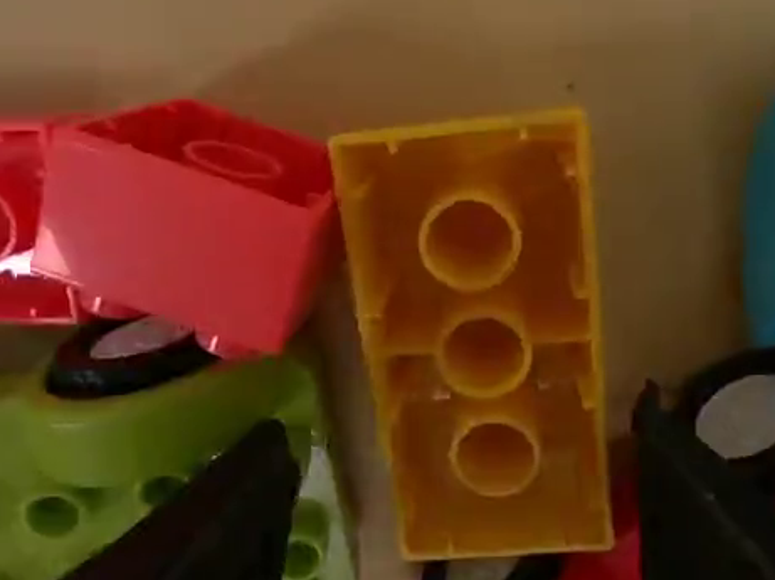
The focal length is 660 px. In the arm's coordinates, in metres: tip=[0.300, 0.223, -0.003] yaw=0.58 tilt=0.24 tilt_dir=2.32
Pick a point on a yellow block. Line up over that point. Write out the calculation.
Yellow block: pixel (490, 340)
Spot straight below the gripper: (464, 451)
Gap right in the picture: about 0.003 m
Gap up in the picture: about 0.016 m
Picture right, in the arm's axes = (cos(yaw), sin(yaw)) = (cos(0.58), sin(0.58)) = (0.836, 0.548)
Picture up, in the arm's axes = (-sin(yaw), cos(yaw)) = (-0.548, 0.836)
Move = gap right * picture right + gap up * picture up = 0.003 * (0.836, 0.548) + 0.016 * (-0.548, 0.836) = (-0.006, 0.015) m
New position = tip + move = (0.300, 0.223) + (-0.006, 0.015) = (0.294, 0.238) m
Length of the move = sqrt((-0.006)^2 + 0.015^2) = 0.016 m
Lined up to begin with (within 0.02 m)? 0.016 < 0.02, so yes
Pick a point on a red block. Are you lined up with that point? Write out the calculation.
Red block: pixel (189, 224)
Spot straight below the gripper: (464, 451)
Gap right in the picture: about -0.032 m
Gap up in the picture: about 0.037 m
Picture right, in the arm's axes = (cos(yaw), sin(yaw)) = (cos(0.58), sin(0.58)) = (0.836, 0.548)
Picture up, in the arm's axes = (-sin(yaw), cos(yaw)) = (-0.548, 0.836)
Move = gap right * picture right + gap up * picture up = -0.032 * (0.836, 0.548) + 0.037 * (-0.548, 0.836) = (-0.047, 0.013) m
New position = tip + move = (0.300, 0.223) + (-0.047, 0.013) = (0.253, 0.236) m
Length of the move = sqrt((-0.047)^2 + 0.013^2) = 0.049 m
Lined up (within 0.02 m)? 0.049 >= 0.02, so no
